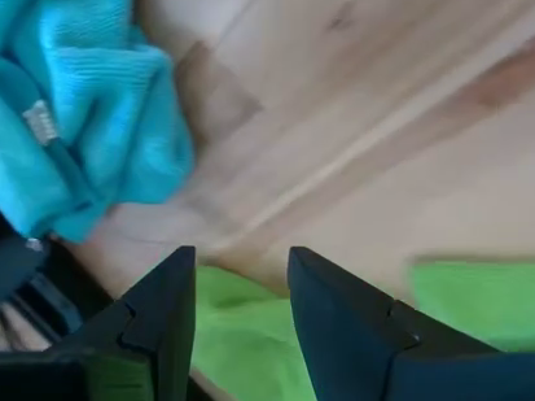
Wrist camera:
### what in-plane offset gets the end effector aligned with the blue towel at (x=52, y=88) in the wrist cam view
left: 8.3cm; up: 3.5cm

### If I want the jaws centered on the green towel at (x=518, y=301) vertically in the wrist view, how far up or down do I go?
down: 5.0cm

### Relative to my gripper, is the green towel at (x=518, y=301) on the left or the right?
right

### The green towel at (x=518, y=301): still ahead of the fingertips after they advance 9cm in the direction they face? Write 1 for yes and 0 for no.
0

